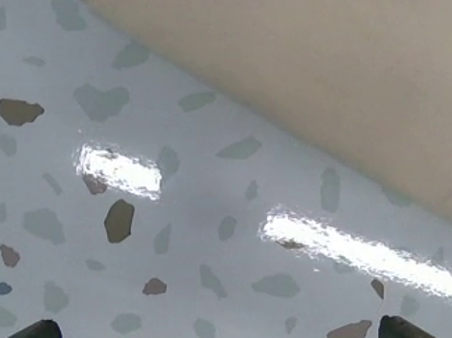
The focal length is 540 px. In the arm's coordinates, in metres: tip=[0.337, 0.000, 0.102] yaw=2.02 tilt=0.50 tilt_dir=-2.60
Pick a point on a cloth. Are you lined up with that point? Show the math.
Cloth: pixel (408, 36)
Where the gripper would land: (238, 223)
Gap right in the picture ≈ 0.063 m
Gap up in the picture ≈ 0.076 m
Picture right, in the arm's axes = (cos(yaw), sin(yaw)) = (cos(2.02), sin(2.02)) = (-0.434, 0.901)
Picture up, in the arm's axes = (-sin(yaw), cos(yaw)) = (-0.901, -0.434)
Move = gap right × picture right + gap up × picture up = 0.063 × (-0.434, 0.901) + 0.076 × (-0.901, -0.434) = (-0.096, 0.024) m
New position = tip + move = (0.337, 0.000) + (-0.096, 0.024) = (0.241, 0.024) m
Length of the move = √((-0.096)² + 0.024²) = 0.099 m
Lined up (within 0.02 m)? 0.099 ≥ 0.02, so no
